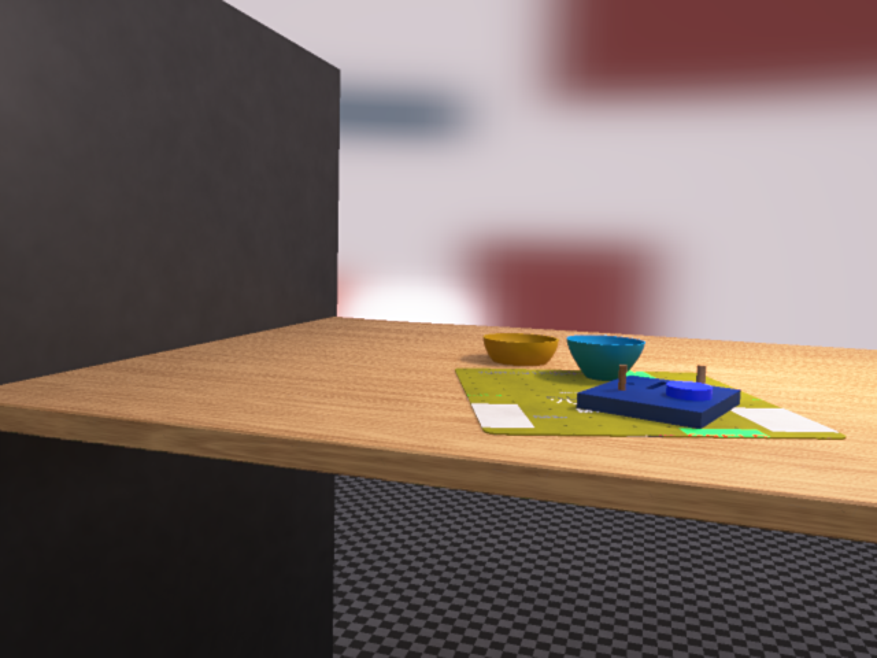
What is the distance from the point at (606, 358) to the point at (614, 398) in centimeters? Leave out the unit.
16.3
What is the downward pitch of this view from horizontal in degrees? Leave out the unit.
7
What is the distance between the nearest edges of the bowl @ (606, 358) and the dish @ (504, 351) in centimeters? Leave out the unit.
5.3
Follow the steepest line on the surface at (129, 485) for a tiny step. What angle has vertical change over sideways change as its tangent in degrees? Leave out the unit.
90
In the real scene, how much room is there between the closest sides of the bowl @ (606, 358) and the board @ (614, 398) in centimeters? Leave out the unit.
2.7
